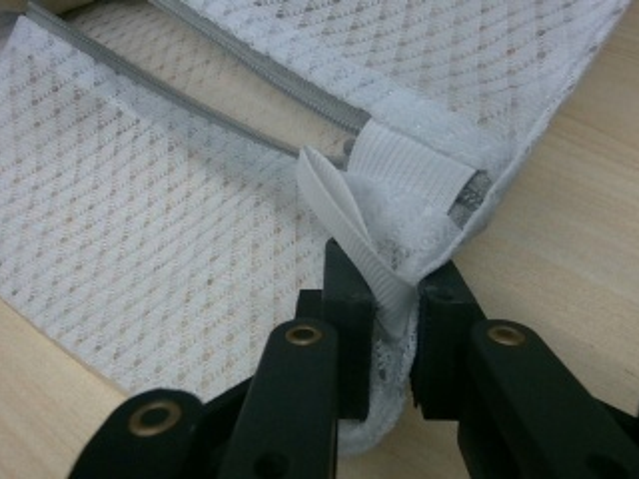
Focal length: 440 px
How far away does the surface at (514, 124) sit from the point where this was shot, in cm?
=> 11 cm from the camera.
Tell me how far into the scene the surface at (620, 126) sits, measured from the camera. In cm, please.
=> 13 cm or so.
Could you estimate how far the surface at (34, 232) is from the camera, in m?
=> Its depth is about 0.15 m.
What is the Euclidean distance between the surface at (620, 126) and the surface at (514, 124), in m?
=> About 0.04 m, straight-line.
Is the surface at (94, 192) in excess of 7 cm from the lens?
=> yes
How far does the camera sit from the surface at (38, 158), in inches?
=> The camera is 6 in from the surface at (38, 158).
